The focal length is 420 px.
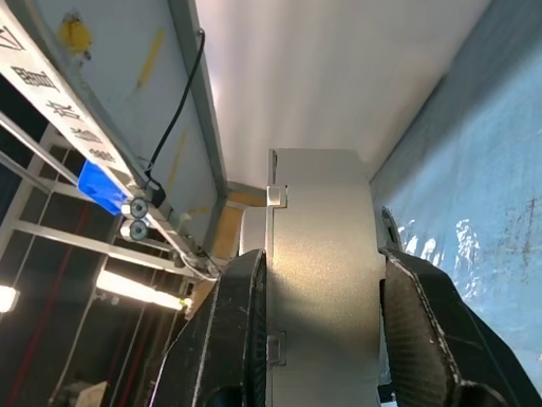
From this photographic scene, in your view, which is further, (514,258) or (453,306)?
(514,258)

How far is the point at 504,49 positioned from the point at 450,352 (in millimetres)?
565

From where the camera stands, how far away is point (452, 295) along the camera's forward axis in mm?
72

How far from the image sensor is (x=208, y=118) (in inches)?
35.36

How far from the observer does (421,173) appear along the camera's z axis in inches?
28.19

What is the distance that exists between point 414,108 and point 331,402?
2.912 ft

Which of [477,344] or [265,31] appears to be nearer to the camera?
[477,344]

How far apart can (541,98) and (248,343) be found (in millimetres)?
426

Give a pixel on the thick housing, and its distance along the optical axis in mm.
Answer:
(322,276), 90 mm

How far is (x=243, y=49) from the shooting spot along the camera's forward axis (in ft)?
2.675

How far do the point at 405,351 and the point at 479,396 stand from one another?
0.066ft

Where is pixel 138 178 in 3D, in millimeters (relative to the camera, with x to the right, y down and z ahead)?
(-177, -34, 562)

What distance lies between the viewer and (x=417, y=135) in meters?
0.832

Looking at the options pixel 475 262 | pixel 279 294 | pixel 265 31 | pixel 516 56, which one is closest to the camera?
pixel 279 294

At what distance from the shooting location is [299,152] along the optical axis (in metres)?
0.118

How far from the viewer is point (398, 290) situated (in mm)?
82

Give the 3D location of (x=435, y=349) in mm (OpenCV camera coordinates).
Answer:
(26, 23, 64)

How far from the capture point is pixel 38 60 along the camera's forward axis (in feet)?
1.063
